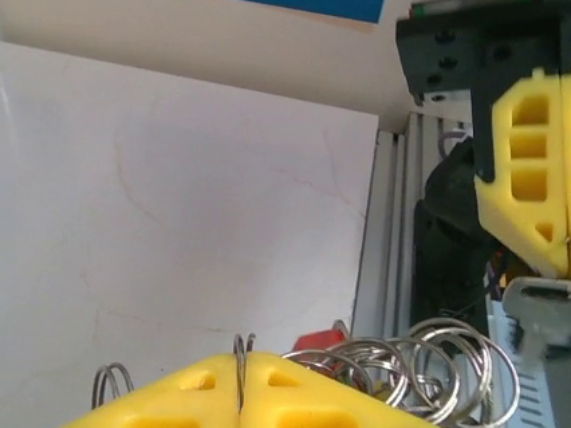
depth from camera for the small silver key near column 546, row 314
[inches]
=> ~7.0 inches.
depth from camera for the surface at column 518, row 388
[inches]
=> ~18.3 inches.
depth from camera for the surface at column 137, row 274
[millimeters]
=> ~518 millimeters.
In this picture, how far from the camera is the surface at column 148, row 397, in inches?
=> ~2.9 inches.
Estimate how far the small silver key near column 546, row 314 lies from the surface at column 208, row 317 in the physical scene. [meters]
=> ~0.359 meters.
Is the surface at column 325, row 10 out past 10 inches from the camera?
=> Yes.
